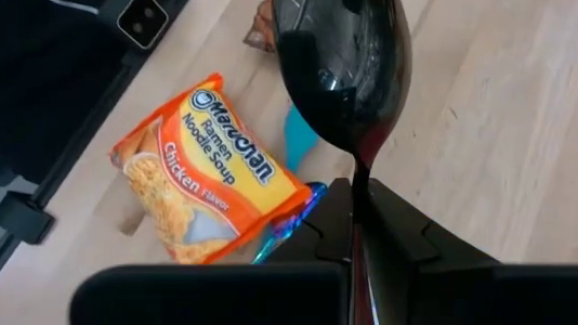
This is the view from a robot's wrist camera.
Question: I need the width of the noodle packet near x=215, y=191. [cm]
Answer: It measures about 9.8 centimetres.

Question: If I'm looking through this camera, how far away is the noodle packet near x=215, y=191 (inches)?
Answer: It's about 10.3 inches away.

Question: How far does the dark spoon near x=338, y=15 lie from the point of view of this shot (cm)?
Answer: About 8.2 centimetres.

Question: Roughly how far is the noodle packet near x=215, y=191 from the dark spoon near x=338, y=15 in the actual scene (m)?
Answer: 0.209 metres

